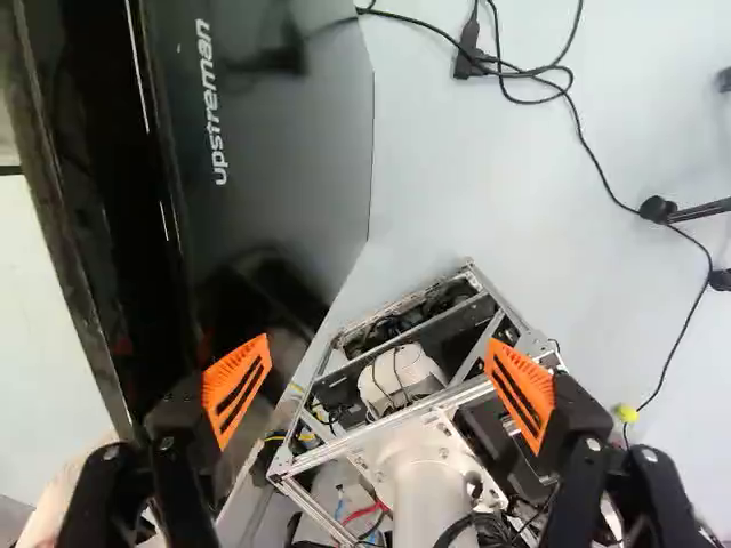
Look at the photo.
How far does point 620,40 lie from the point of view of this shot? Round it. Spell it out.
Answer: sixty-seven centimetres
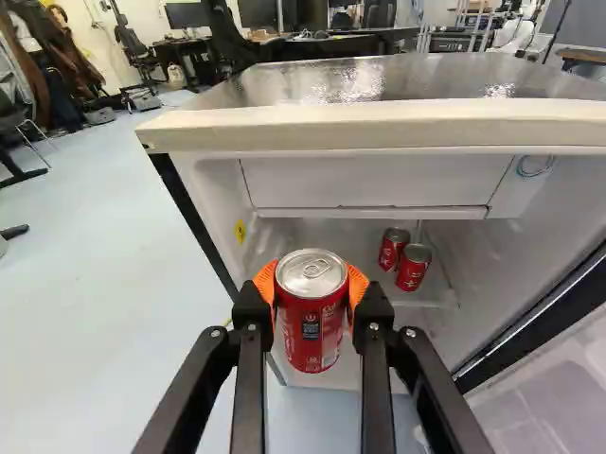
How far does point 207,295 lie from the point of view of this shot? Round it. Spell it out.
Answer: one hundred one centimetres
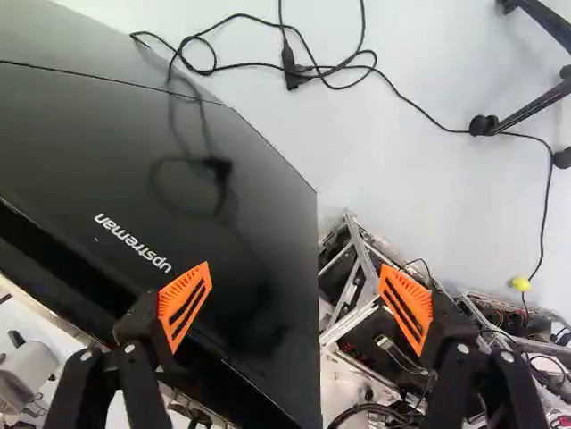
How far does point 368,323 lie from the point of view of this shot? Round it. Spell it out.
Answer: forty-eight centimetres
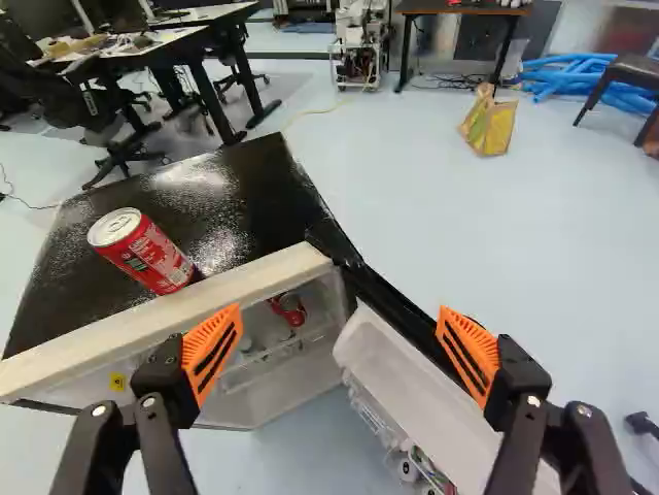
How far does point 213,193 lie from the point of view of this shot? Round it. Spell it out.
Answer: forty-four centimetres
